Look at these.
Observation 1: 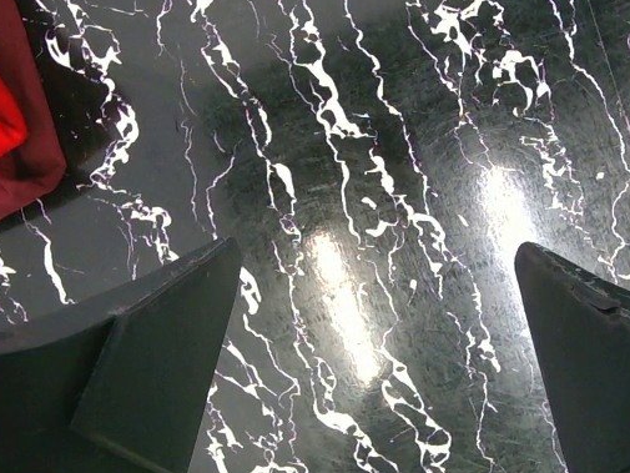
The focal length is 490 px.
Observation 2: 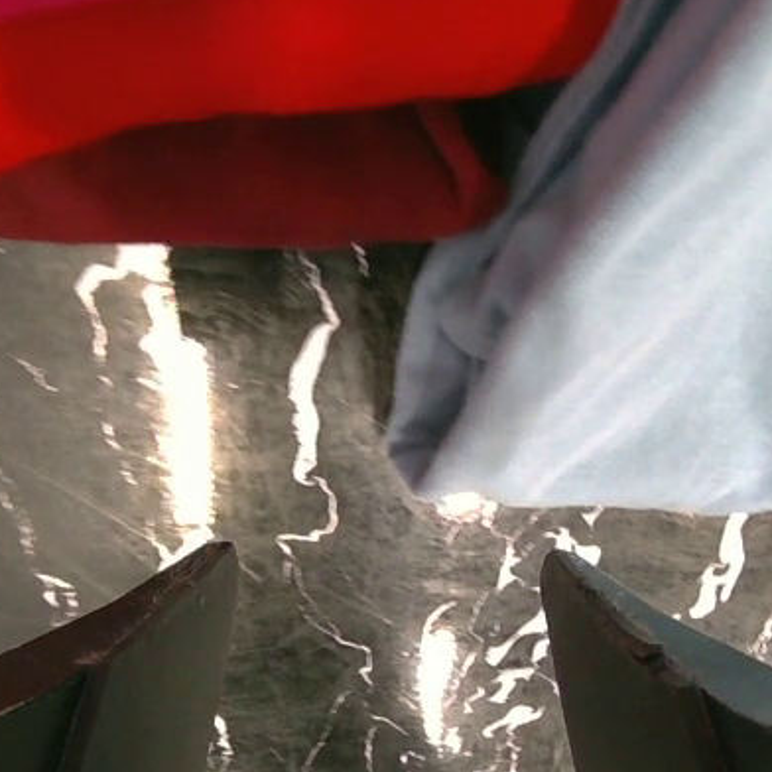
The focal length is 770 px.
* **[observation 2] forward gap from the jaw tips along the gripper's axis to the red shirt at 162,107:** 4cm
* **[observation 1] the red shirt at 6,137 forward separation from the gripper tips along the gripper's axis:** 15cm
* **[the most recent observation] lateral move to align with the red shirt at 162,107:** 4cm left
